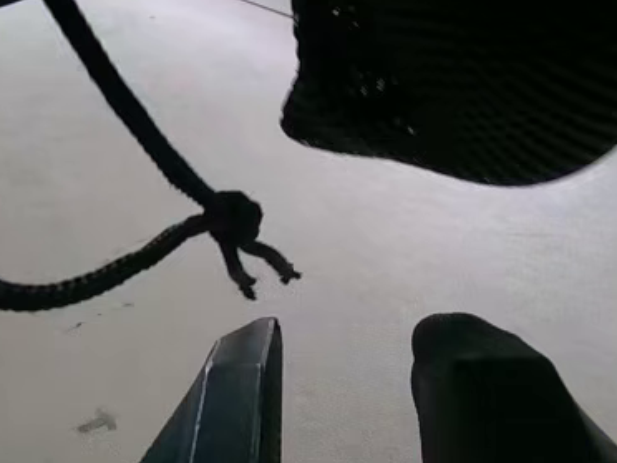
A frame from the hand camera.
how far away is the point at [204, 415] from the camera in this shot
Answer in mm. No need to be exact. 68 mm
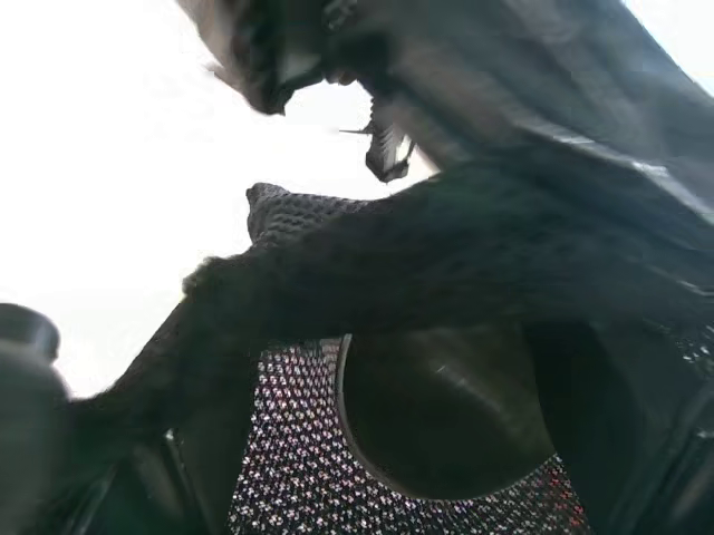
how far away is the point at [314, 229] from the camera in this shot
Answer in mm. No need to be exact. 61 mm
